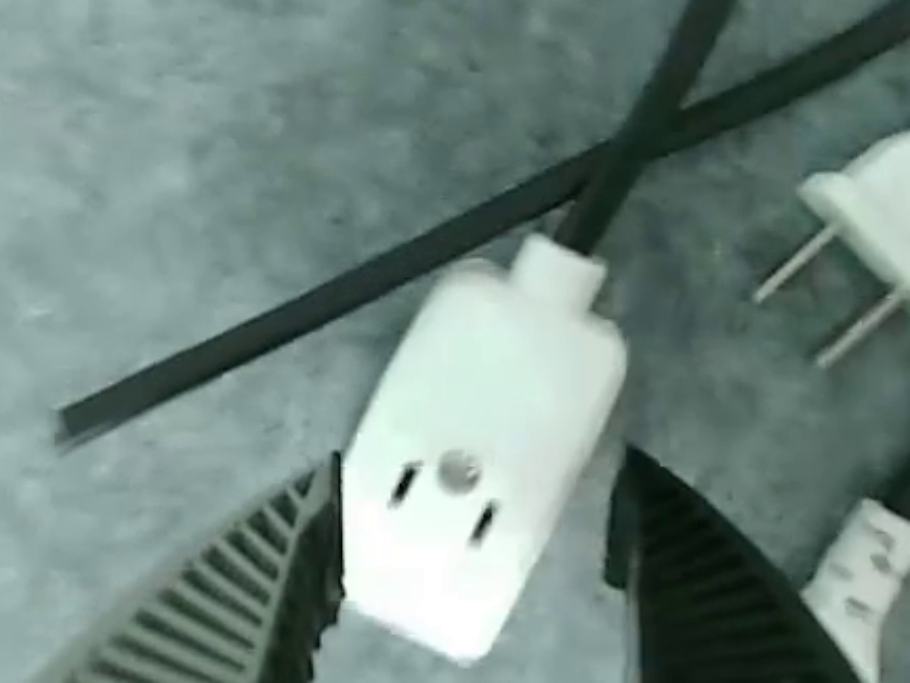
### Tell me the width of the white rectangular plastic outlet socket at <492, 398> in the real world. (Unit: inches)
1.3 inches

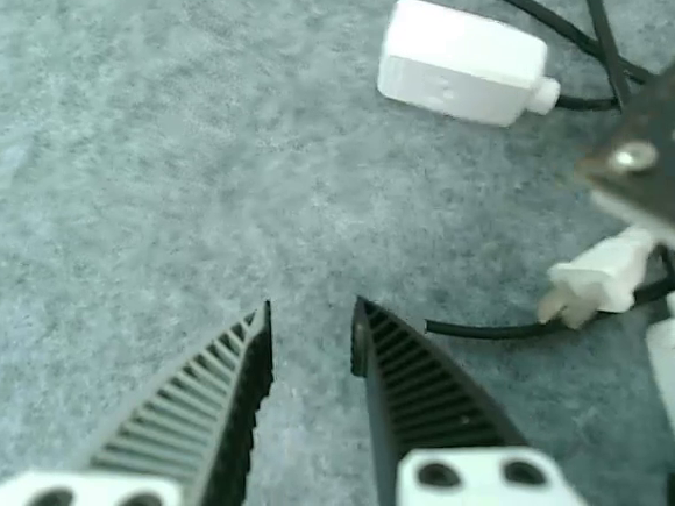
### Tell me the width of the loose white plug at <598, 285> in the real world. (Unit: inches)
0.7 inches

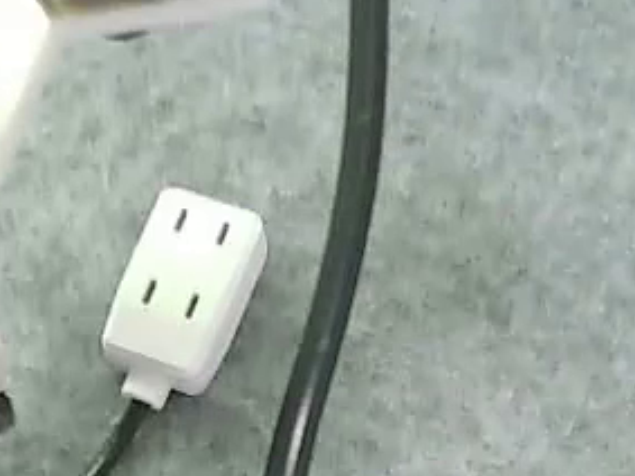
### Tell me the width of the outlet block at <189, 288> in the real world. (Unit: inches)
1.3 inches

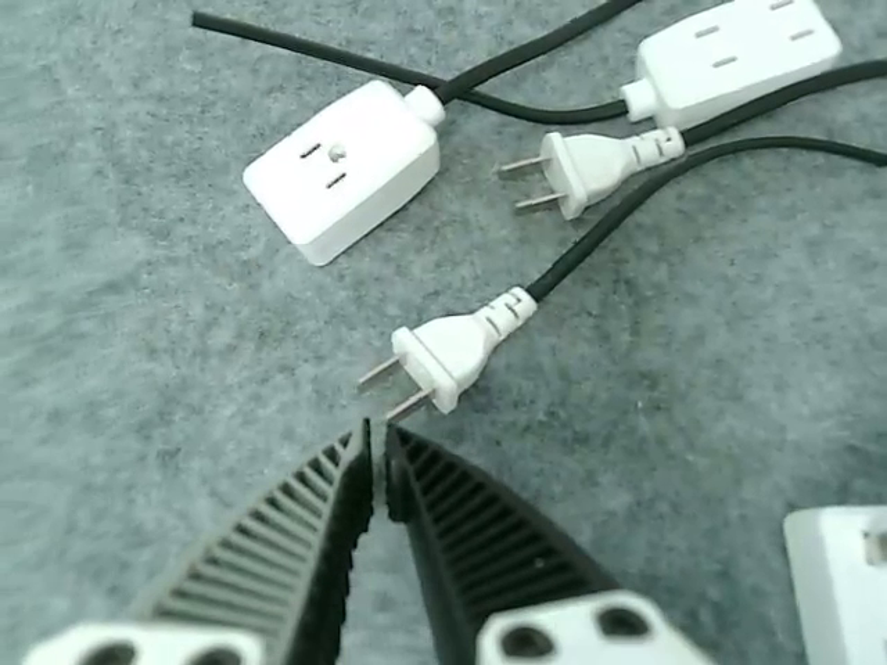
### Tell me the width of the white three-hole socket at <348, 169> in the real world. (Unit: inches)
1.2 inches

